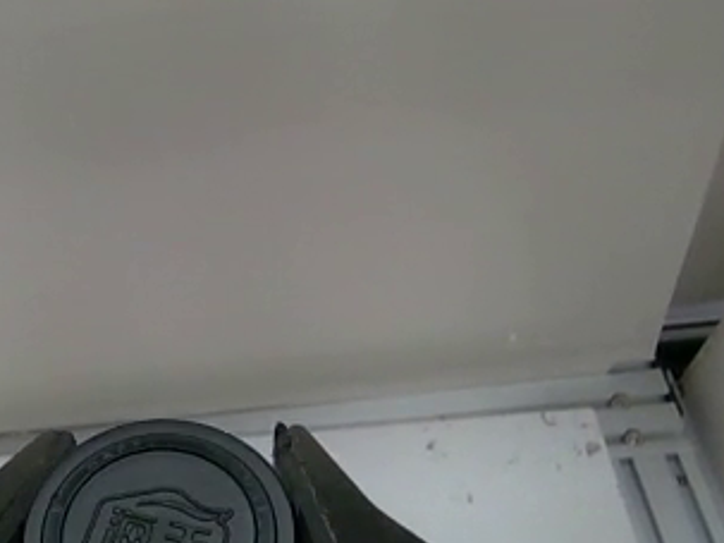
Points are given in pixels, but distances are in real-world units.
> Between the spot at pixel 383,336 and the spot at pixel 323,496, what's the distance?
0.539 m.
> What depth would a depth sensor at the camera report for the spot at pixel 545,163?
0.564 m.
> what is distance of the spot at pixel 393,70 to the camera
0.504 m.
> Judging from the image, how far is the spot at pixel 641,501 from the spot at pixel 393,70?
0.321 m.
